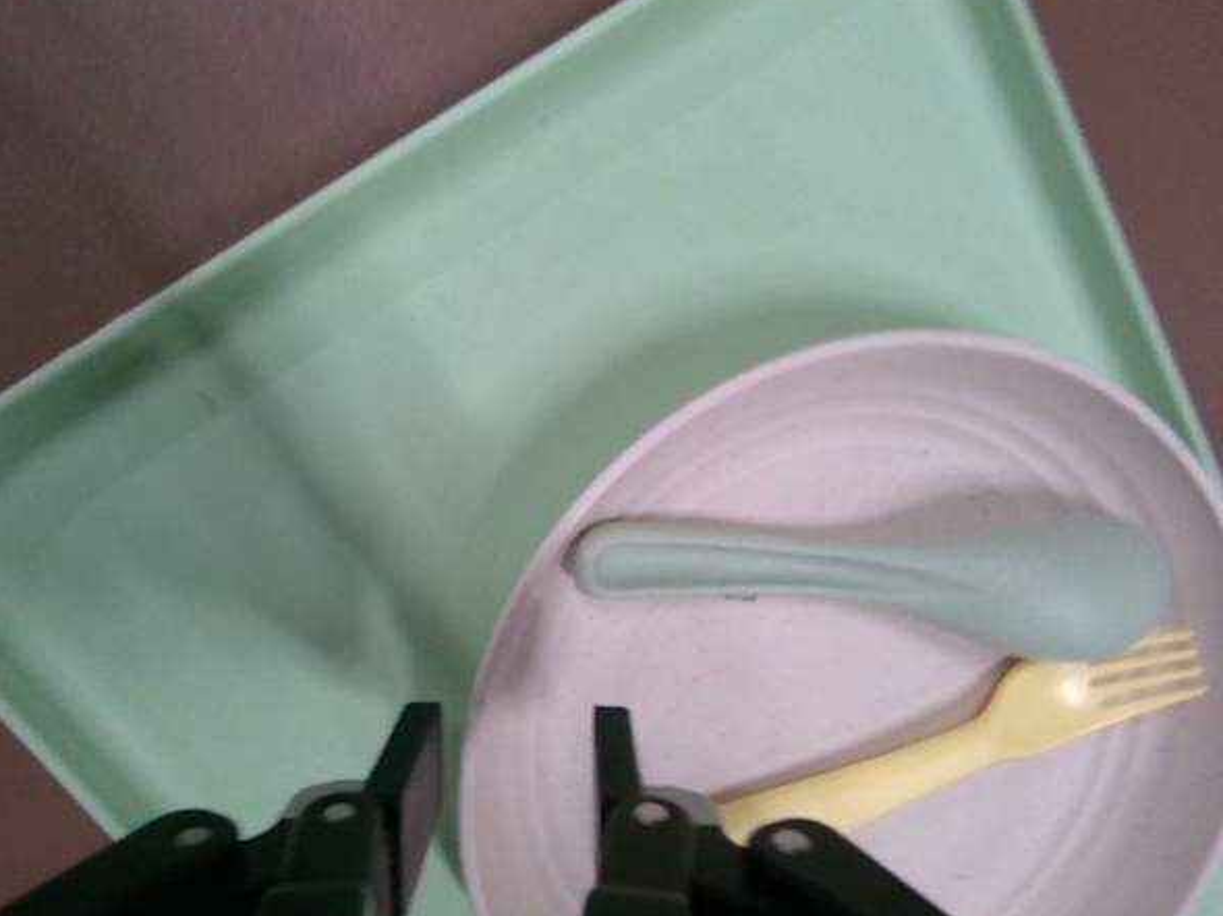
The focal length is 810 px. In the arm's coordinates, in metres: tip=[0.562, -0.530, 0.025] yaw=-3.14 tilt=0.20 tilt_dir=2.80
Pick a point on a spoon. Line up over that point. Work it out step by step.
Spoon: pixel (1072, 589)
Where the gripper would land: (510, 761)
Gap right in the picture ≈ 0.129 m
Gap up in the picture ≈ 0.032 m
Picture right, in the arm's axes = (cos(yaw), sin(yaw)) = (cos(-3.14), sin(-3.14)) = (-1.000, -0.002)
Picture up, in the arm's axes = (-sin(yaw), cos(yaw)) = (0.002, -1.000)
Move = gap right × picture right + gap up × picture up = 0.129 × (-1.000, -0.002) + 0.032 × (0.002, -1.000) = (-0.129, -0.032) m
New position = tip + move = (0.562, -0.530) + (-0.129, -0.032) = (0.433, -0.562) m
Length of the move = √((-0.129)² + (-0.032)²) = 0.133 m
Already lined up (within 0.02 m)? 0.133 ≥ 0.02, so no
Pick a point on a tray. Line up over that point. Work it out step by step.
Tray: pixel (249, 527)
Where the gripper would land: (510, 761)
Gap right in the picture ≈ -0.053 m
Gap up in the picture ≈ 0.051 m
Picture right, in the arm's axes = (cos(yaw), sin(yaw)) = (cos(-3.14), sin(-3.14)) = (-1.000, -0.002)
Picture up, in the arm's axes = (-sin(yaw), cos(yaw)) = (0.002, -1.000)
Move = gap right × picture right + gap up × picture up = -0.053 × (-1.000, -0.002) + 0.051 × (0.002, -1.000) = (0.053, -0.051) m
New position = tip + move = (0.562, -0.530) + (0.053, -0.051) = (0.615, -0.581) m
Length of the move = √(0.053² + (-0.051)²) = 0.074 m
Already lined up (within 0.02 m)? 0.074 ≥ 0.02, so no
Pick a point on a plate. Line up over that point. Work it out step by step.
Plate: pixel (1068, 854)
Where the gripper would land: (510, 761)
Gap right in the picture ≈ 0.148 m
Gap up in the picture ≈ -0.047 m
Picture right, in the arm's axes = (cos(yaw), sin(yaw)) = (cos(-3.14), sin(-3.14)) = (-1.000, -0.002)
Picture up, in the arm's axes = (-sin(yaw), cos(yaw)) = (0.002, -1.000)
Move = gap right × picture right + gap up × picture up = 0.148 × (-1.000, -0.002) + (-0.047) × (0.002, -1.000) = (-0.148, 0.047) m
New position = tip + move = (0.562, -0.530) + (-0.148, 0.047) = (0.414, -0.483) m
Length of the move = √((-0.148)² + 0.047²) = 0.155 m
Already lined up (within 0.02 m)? 0.155 ≥ 0.02, so no
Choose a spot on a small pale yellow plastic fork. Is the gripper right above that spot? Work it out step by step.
Small pale yellow plastic fork: pixel (1045, 703)
Where the gripper would land: (510, 761)
Gap right in the picture ≈ 0.133 m
Gap up in the picture ≈ -0.001 m
Picture right, in the arm's axes = (cos(yaw), sin(yaw)) = (cos(-3.14), sin(-3.14)) = (-1.000, -0.002)
Picture up, in the arm's axes = (-sin(yaw), cos(yaw)) = (0.002, -1.000)
Move = gap right × picture right + gap up × picture up = 0.133 × (-1.000, -0.002) + (-0.001) × (0.002, -1.000) = (-0.133, 0.001) m
New position = tip + move = (0.562, -0.530) + (-0.133, 0.001) = (0.429, -0.529) m
Length of the move = √((-0.133)² + 0.001²) = 0.133 m
Lined up (within 0.02 m)? 0.133 ≥ 0.02, so no
